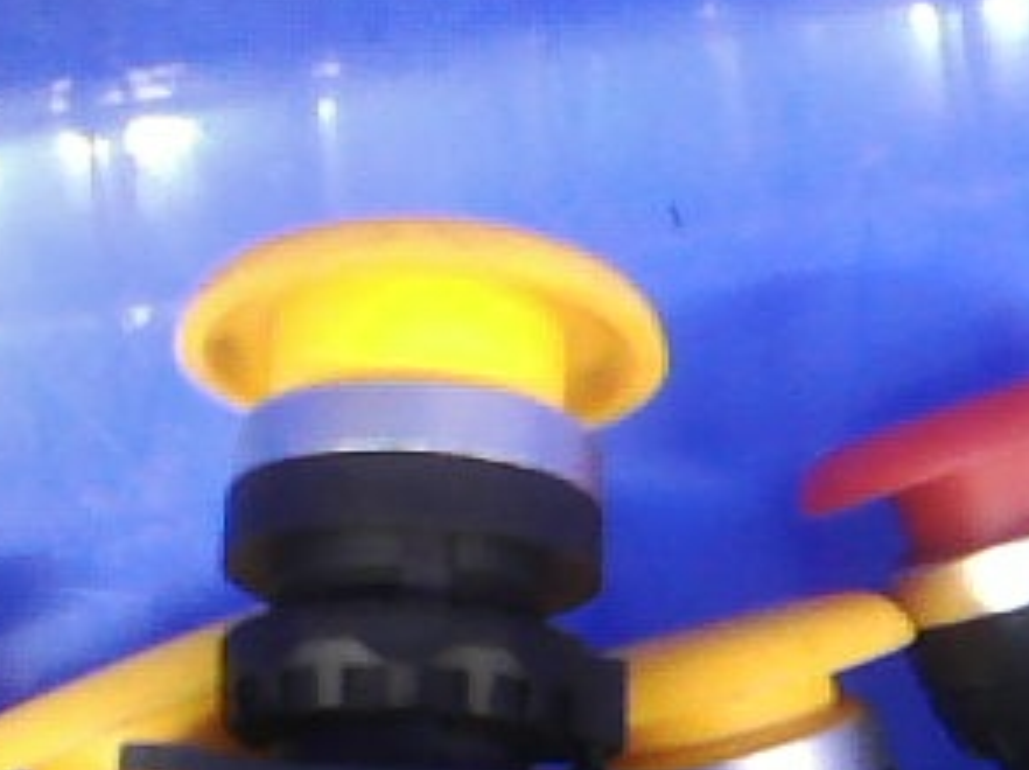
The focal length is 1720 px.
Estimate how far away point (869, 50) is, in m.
0.171
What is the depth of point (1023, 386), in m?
0.139
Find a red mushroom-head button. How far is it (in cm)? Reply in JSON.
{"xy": [999, 467], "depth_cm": 14.1}
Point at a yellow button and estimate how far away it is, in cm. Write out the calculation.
Position in the image: (484, 302)
Opposite edges: (195, 303), (660, 327)
Size in the image = √((660 − 195)² + (327 − 303)²) = 466 px
True size ≈ 3.5 cm
Depth = focal length × true size / size in the image = 1720 × 3.5 / 466 = 12.9 cm
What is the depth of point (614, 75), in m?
0.172
